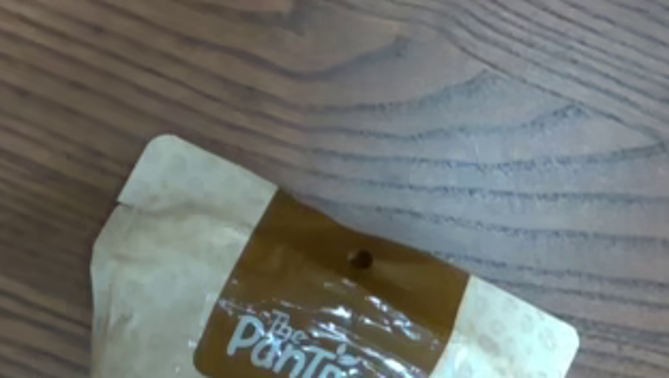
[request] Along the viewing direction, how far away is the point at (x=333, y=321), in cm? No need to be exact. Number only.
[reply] 21
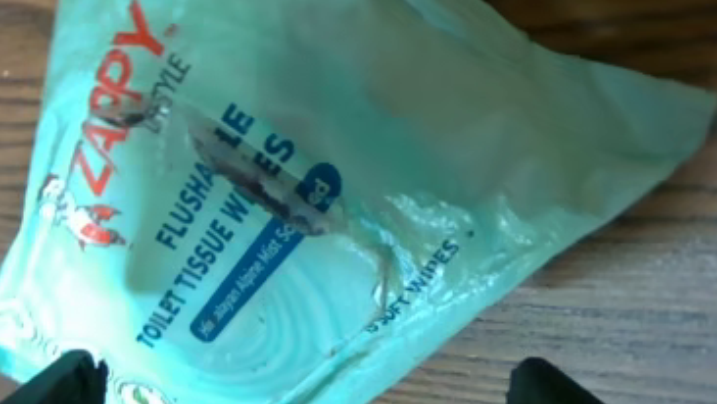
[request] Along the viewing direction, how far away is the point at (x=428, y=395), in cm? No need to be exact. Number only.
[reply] 14
